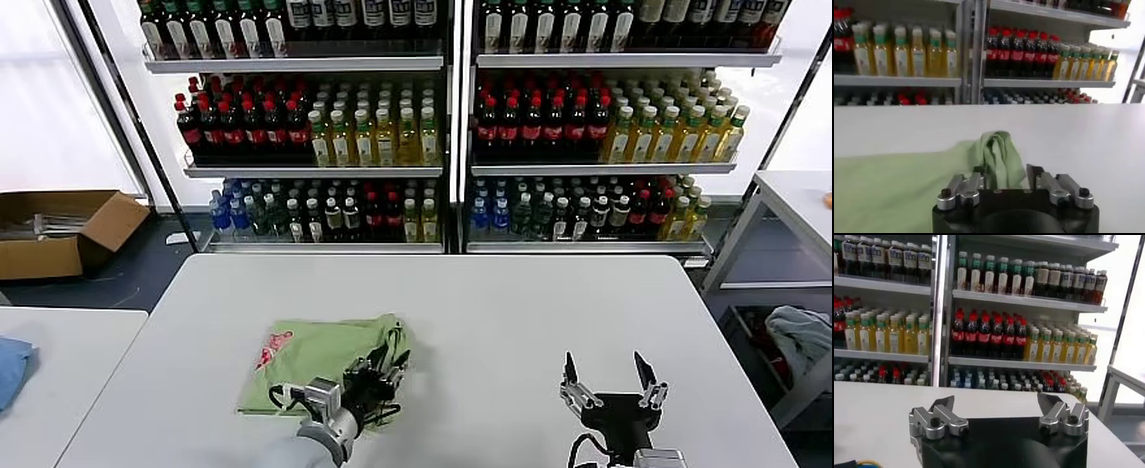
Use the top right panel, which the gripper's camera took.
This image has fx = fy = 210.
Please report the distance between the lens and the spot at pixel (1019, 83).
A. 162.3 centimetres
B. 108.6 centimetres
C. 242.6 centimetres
B
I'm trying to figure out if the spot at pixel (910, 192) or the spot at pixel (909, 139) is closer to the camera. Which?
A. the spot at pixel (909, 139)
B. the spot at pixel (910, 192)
B
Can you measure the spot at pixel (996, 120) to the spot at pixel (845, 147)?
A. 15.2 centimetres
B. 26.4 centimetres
B
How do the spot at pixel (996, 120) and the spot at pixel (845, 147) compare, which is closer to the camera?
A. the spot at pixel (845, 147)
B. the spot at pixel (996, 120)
A
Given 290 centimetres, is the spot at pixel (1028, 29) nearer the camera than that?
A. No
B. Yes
B
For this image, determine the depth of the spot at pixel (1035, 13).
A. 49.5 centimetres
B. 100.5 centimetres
B
